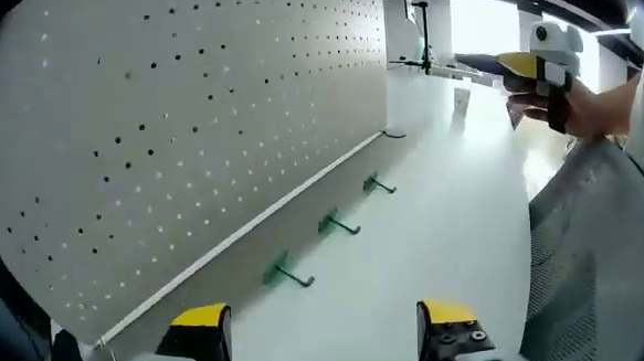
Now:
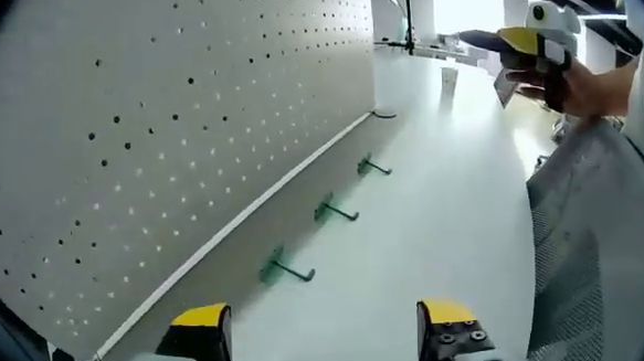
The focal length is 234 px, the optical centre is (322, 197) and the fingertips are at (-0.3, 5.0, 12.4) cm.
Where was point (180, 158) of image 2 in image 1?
[197, 167]
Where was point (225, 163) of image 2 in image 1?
[239, 174]
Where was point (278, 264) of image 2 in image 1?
[281, 269]
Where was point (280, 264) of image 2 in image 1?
[283, 269]
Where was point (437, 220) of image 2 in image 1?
[438, 237]
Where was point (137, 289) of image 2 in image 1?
[146, 283]
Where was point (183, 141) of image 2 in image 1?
[201, 152]
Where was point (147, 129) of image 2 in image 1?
[168, 139]
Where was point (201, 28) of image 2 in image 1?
[219, 49]
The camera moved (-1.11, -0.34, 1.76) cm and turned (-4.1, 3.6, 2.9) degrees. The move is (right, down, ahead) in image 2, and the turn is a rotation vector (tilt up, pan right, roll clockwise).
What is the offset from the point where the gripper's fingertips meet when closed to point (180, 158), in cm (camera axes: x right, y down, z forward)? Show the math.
Same point in image 1: (197, 167)
Lens distortion: too large to triangulate
Estimated depth ≈ 19.0 cm
Right of the camera ≈ -13.4 cm
Down from the camera ≈ -3.6 cm
Offset = (right, down, depth) - fingertips = (-13.4, -3.6, 19.0) - (-0.3, 5.0, 12.4) = (-13.1, -8.6, 6.6) cm
Between the fingers? no
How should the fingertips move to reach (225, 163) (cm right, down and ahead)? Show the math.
Same point in image 1: (239, 174)
Lens distortion: small
With the camera's turn undone = (239, 174) rotated by (4.1, -3.6, -2.9) degrees = (220, 161)
Shift in x = 220 - 225 = -5 px, too small to triangulate
Estimated depth ≈ 23.9 cm
Right of the camera ≈ -10.5 cm
Down from the camera ≈ -3.6 cm
Offset = (right, down, depth) - fingertips = (-10.5, -3.6, 23.9) - (-0.3, 5.0, 12.4) = (-10.2, -8.6, 11.5) cm
Between the fingers? no
